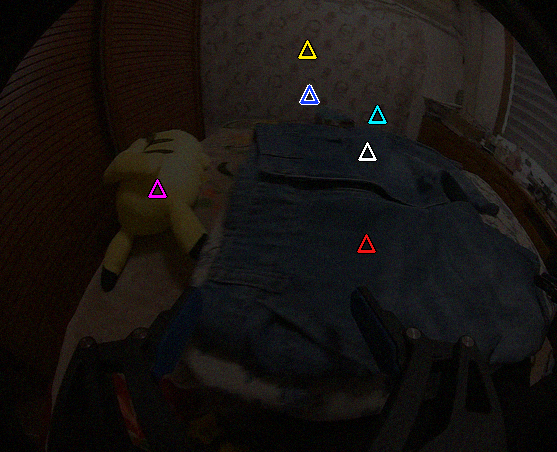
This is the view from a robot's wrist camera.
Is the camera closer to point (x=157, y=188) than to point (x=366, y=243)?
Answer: no
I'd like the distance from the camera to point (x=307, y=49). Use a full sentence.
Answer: The camera sees point (x=307, y=49) at a depth of 1.41 metres.
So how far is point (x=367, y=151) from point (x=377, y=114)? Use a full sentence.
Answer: The segment joining point (x=367, y=151) and point (x=377, y=114) has a length of 1.97 metres.
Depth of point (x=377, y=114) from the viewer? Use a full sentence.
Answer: The distance between the lens and point (x=377, y=114) is 1.75 metres.
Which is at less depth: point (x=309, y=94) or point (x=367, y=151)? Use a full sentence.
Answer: Looking at point (x=309, y=94) and point (x=367, y=151), what sits nearer the lens is point (x=367, y=151).
